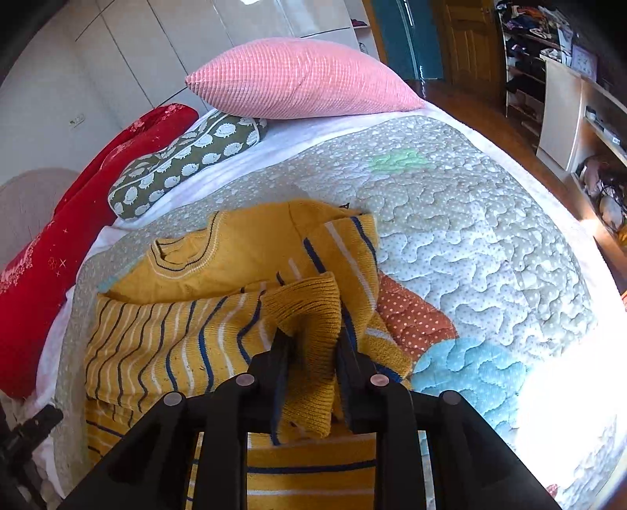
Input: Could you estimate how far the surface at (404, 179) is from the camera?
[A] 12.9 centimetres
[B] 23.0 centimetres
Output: [B]
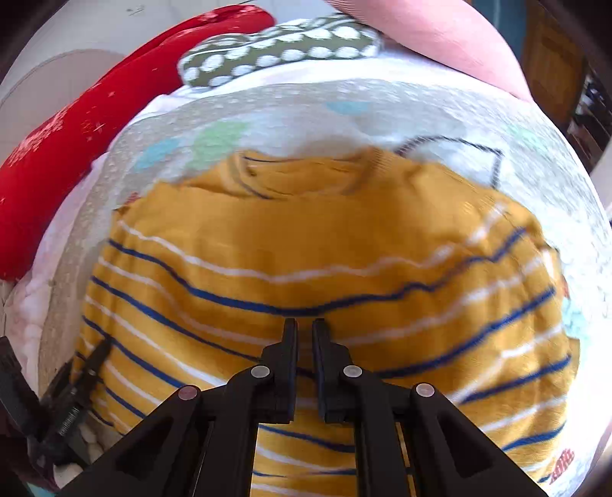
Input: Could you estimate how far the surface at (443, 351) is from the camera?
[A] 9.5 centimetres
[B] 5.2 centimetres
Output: [A]
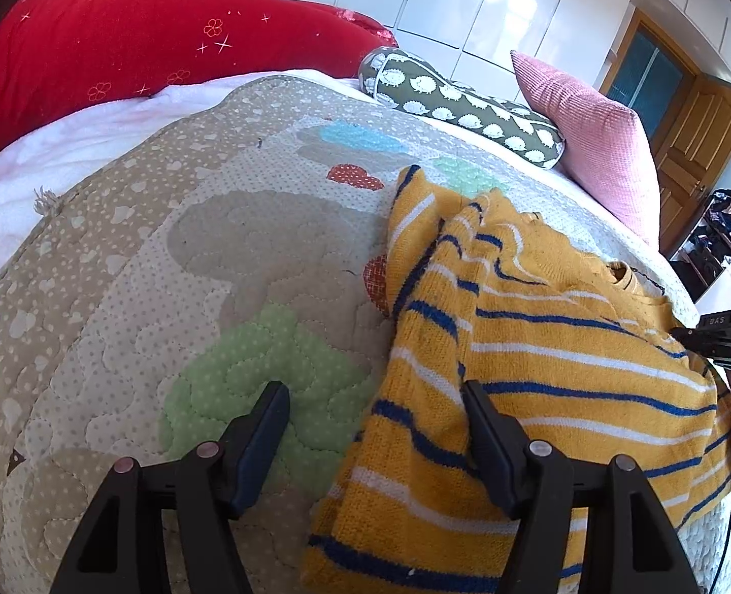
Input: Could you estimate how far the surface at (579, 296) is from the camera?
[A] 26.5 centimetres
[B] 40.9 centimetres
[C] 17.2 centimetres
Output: [C]
